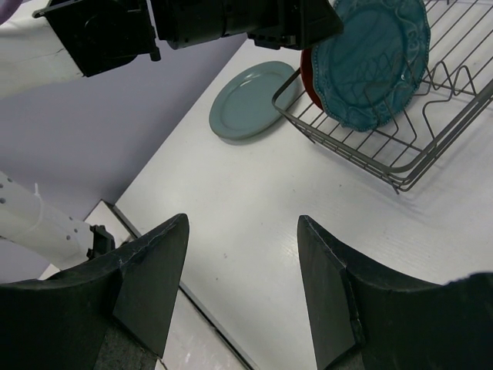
can you tell me if the dark teal scalloped plate at column 368, row 68 is down or up from the dish rack at column 397, row 152 in the picture?
up
which way should the gripper go, right or left, to give the dish rack at column 397, row 152 more room?
left
Should the gripper move right or left so that it ends up closer to the dark teal scalloped plate at column 368, row 68?
right
After the gripper moves 17 in in its pointing direction, are the fingertips beyond the point level with the dish rack at column 397, row 152? True or false?
true
